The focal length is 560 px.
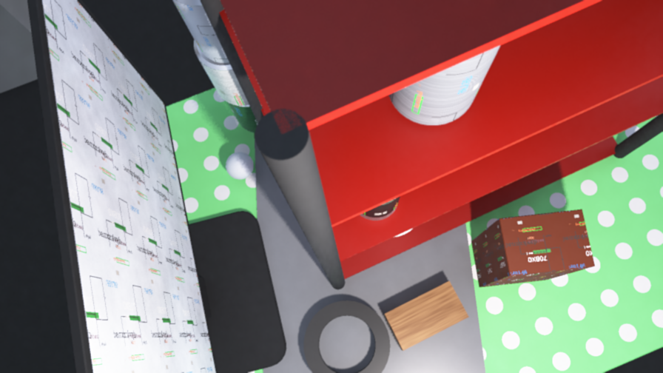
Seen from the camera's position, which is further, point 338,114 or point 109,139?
point 109,139

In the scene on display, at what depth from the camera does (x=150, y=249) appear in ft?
1.831

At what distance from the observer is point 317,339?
74.3cm

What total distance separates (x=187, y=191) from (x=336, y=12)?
65.6 cm

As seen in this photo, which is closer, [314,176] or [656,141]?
[314,176]

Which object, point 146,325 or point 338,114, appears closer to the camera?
point 338,114

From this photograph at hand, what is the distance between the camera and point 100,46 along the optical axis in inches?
22.29

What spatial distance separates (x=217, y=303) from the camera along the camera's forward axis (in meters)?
0.775

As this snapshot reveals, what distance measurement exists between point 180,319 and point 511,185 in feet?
1.596

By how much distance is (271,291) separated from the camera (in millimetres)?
776

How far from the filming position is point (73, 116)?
0.454 metres

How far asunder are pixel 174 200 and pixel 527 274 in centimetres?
42.7

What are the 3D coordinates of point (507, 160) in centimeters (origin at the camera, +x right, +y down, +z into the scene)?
(19.1, -2.8, 60.6)

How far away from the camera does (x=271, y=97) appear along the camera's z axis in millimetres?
208

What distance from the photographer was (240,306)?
2.535ft

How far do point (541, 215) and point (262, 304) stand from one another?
0.382 m

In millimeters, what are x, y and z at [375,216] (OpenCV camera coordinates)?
(45, 31, 576)
